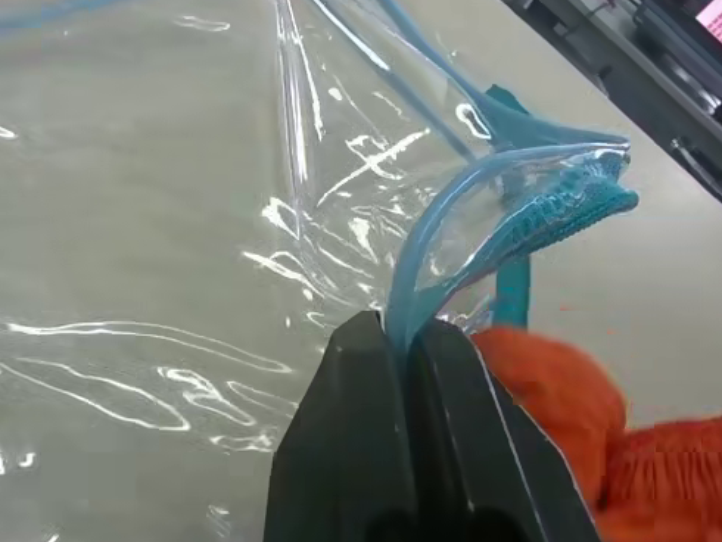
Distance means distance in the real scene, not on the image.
Input: Please give distance of the point at 347,395 from the point at 441,340.
Output: 17 millimeters
Input: Can you tell how far the point at 491,414 is from the camera?
Output: 67 millimeters
Input: Camera-to-point at 401,365 range?
Output: 79 millimeters
Input: The point at 441,340 is less than 150 millimeters from camera, true? (Y/N)
Output: Y
Input: Less than 90 millimeters from the camera: is that where the point at 347,395 is? (Y/N)
Output: Y
